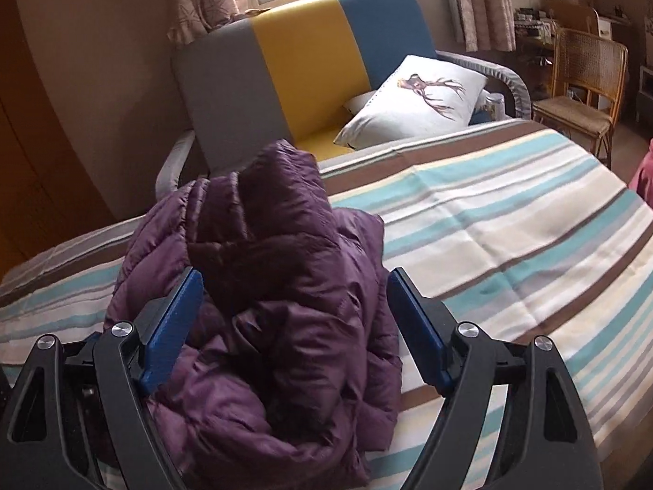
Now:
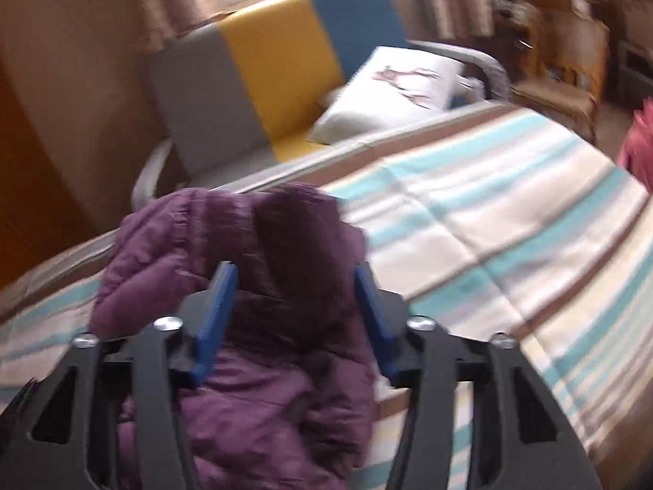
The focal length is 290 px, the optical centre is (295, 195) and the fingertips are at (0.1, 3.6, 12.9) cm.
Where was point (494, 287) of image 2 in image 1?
[512, 293]
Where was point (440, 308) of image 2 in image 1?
[463, 309]
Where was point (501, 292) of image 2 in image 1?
[519, 298]
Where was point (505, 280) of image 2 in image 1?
[523, 287]
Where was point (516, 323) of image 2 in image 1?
[531, 326]
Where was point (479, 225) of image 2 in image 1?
[501, 235]
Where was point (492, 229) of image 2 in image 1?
[513, 239]
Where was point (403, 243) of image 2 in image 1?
[431, 247]
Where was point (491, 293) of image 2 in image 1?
[510, 298]
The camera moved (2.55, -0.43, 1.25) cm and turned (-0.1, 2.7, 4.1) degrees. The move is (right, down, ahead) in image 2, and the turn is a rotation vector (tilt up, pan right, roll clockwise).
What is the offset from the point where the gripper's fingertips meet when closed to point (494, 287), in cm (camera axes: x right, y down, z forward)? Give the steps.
In image 1: (512, 293)
Lens distortion: too large to triangulate
Depth by eye ≈ 19.7 cm
Right of the camera ≈ 17.1 cm
Down from the camera ≈ 8.0 cm
Offset = (right, down, depth) - fingertips = (17.1, 8.0, 19.7) - (0.1, 3.6, 12.9) = (17.0, 4.4, 6.8) cm
Between the fingers? no
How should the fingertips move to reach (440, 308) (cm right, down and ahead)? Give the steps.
In image 1: (463, 309)
Lens distortion: too large to triangulate
Depth by eye ≈ 20.5 cm
Right of the camera ≈ 12.0 cm
Down from the camera ≈ 9.4 cm
Offset = (right, down, depth) - fingertips = (12.0, 9.4, 20.5) - (0.1, 3.6, 12.9) = (11.9, 5.8, 7.6) cm
Between the fingers? no
